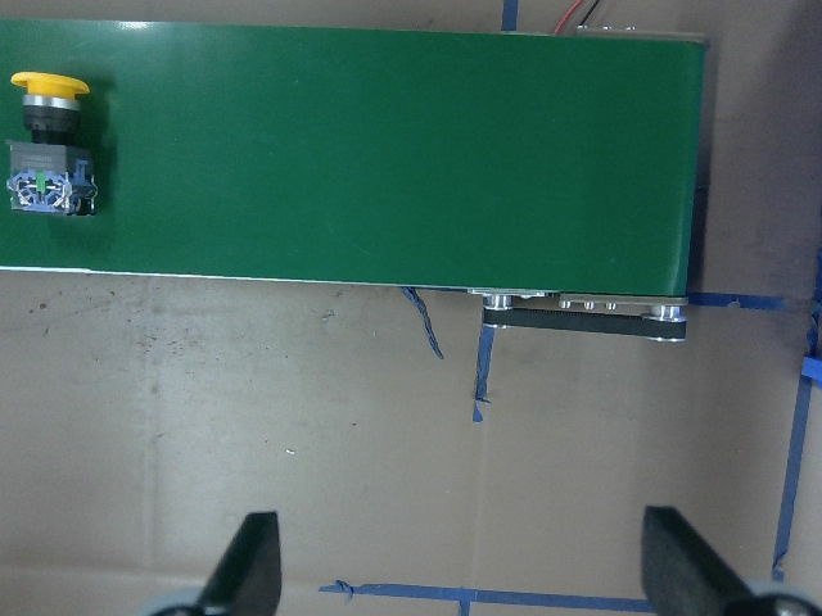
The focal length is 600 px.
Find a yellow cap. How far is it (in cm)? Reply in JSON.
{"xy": [44, 84], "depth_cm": 34.2}
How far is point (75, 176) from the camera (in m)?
0.351
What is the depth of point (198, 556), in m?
0.462
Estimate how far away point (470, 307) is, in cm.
44.0
